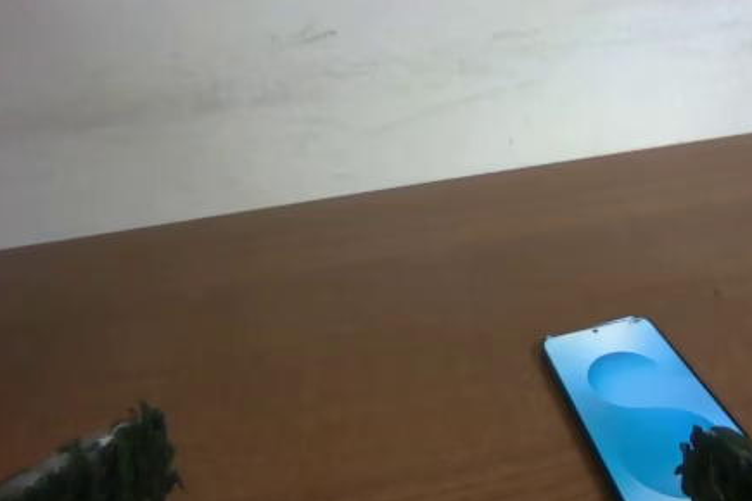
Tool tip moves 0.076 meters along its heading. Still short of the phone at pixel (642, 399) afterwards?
Yes.

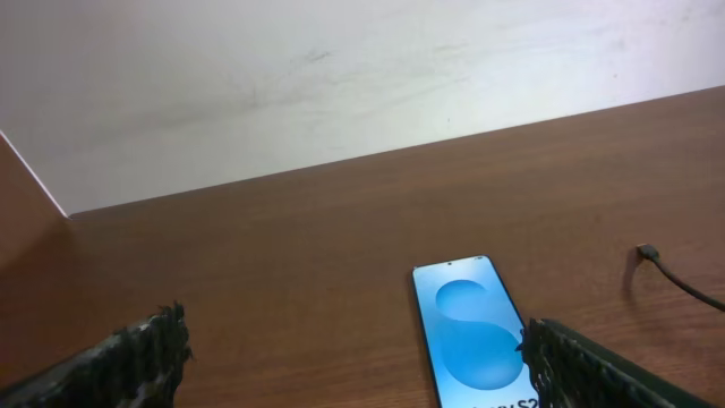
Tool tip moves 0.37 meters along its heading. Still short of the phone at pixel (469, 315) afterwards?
No.

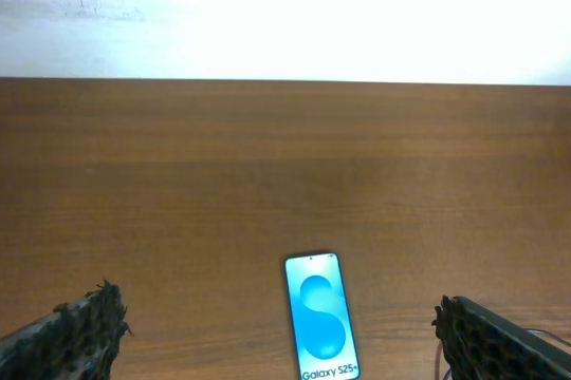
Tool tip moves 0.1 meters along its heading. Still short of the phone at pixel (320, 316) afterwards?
Yes.

